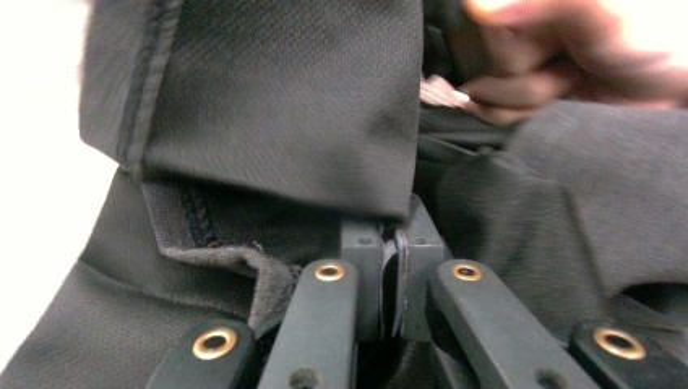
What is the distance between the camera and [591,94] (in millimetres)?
149

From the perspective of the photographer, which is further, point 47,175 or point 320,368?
point 47,175

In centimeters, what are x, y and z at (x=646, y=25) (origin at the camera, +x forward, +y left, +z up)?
(12.3, -10.6, 6.0)

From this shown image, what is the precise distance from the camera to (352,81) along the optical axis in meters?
0.095

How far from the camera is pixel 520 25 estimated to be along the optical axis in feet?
0.395

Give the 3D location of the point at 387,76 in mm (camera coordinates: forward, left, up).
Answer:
(99, -12, 33)

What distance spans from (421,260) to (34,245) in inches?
11.15

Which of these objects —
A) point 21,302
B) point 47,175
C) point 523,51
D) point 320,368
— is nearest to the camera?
point 320,368

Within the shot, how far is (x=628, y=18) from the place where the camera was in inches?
4.75

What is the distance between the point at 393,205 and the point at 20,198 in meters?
0.323

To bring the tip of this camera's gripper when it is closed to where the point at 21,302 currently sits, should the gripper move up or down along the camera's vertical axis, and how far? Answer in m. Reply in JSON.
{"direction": "down", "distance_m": 0.057}

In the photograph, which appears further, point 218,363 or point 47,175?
point 47,175

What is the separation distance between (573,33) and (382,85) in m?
0.079

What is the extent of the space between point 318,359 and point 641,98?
0.552 ft

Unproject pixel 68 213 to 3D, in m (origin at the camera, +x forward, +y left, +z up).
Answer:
(0.267, 0.210, -0.014)

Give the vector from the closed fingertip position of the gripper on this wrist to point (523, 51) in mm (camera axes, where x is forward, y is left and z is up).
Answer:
(23, -60, 64)

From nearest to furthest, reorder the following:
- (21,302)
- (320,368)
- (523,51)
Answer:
(320,368) → (523,51) → (21,302)

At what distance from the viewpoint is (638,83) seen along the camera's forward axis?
0.450ft

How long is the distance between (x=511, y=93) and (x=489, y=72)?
14 mm

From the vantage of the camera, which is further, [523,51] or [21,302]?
[21,302]

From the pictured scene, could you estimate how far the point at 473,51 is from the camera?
0.140m

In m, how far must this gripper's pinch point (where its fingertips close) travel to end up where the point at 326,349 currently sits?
0.063

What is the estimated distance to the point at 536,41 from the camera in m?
0.133

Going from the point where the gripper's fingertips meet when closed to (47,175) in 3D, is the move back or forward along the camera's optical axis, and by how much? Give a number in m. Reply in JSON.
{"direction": "forward", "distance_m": 0.183}

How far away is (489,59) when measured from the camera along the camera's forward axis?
0.141 metres

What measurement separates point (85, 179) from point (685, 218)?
37.9 centimetres

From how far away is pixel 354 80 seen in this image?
0.095m
